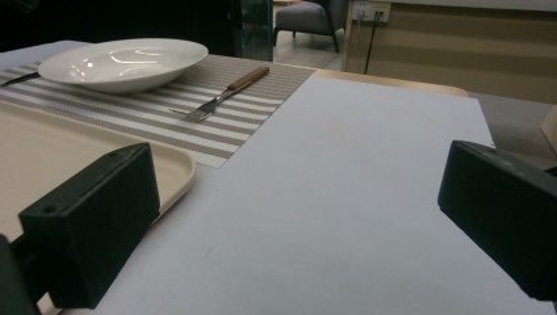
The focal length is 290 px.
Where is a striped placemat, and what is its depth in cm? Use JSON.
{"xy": [199, 135], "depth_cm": 28.5}
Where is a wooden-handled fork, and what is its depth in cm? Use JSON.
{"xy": [225, 92], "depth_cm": 36.7}
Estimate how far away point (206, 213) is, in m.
0.198
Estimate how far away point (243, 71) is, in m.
0.455
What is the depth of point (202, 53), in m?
0.410
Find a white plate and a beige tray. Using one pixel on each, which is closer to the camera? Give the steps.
White plate: at (122, 62), depth ≈ 44.8 cm
Beige tray: at (171, 169), depth ≈ 23.3 cm
Compare the depths: 23.3 < 44.8
Closer to the camera: beige tray
